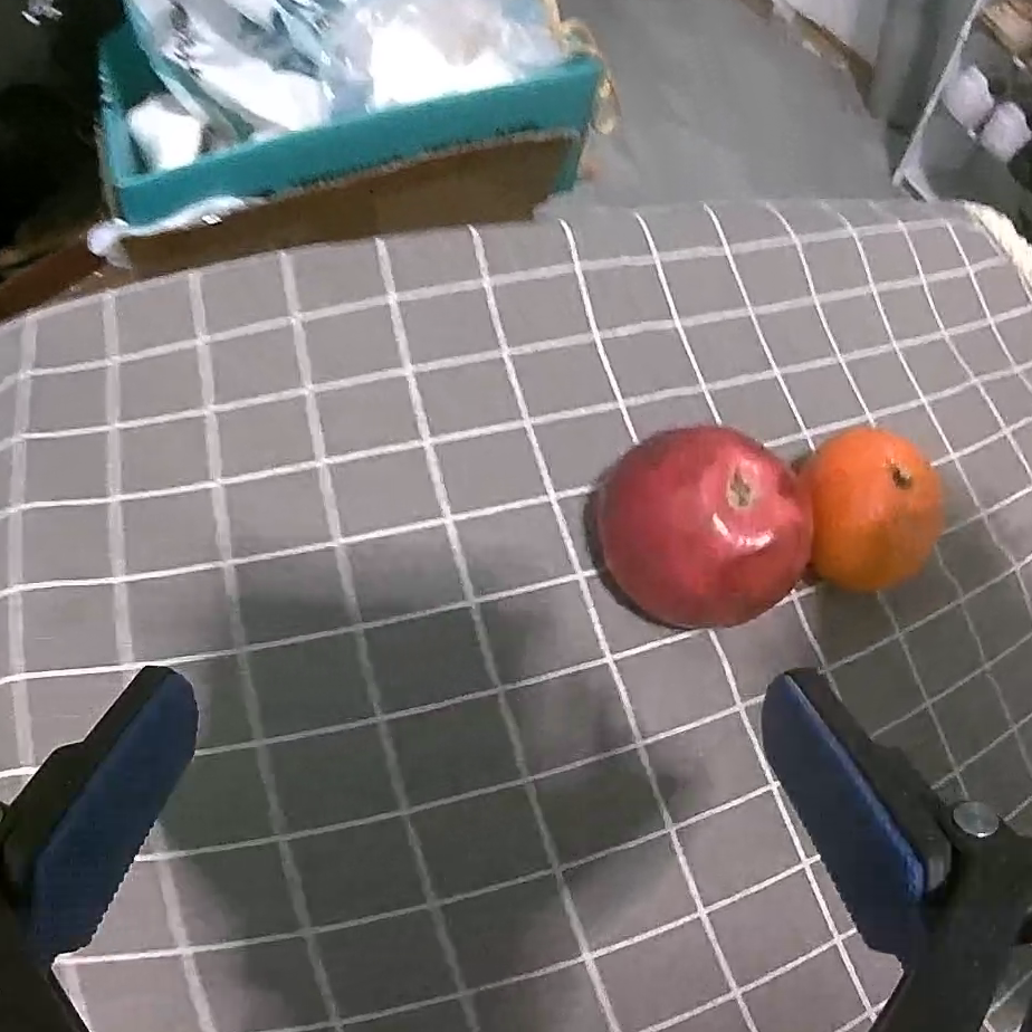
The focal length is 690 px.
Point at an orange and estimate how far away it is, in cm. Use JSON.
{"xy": [873, 488], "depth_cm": 21.5}
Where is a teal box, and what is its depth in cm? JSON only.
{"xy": [557, 99], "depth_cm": 44.2}
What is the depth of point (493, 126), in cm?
44.1
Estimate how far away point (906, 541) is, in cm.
21.1
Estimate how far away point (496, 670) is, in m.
0.229
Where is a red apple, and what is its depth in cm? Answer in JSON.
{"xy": [700, 518], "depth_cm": 20.1}
